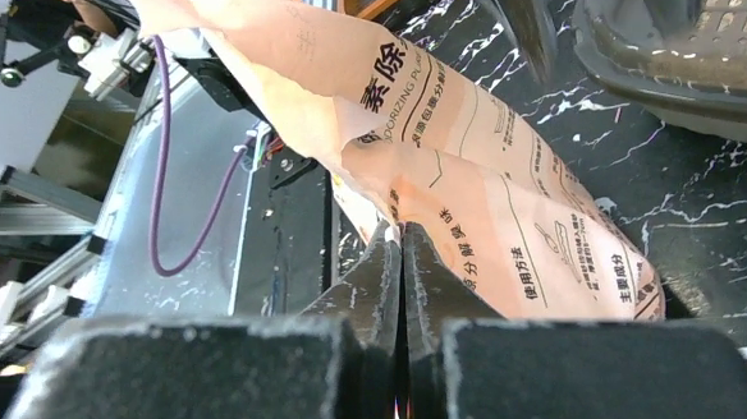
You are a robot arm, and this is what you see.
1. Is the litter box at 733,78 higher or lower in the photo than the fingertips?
The litter box at 733,78 is higher in the photo.
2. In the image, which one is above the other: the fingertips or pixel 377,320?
The fingertips appear above pixel 377,320 in the image.
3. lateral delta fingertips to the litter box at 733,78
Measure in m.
Something like 0.137 m to the right.
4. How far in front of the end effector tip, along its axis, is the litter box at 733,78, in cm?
The litter box at 733,78: 8.1 cm.
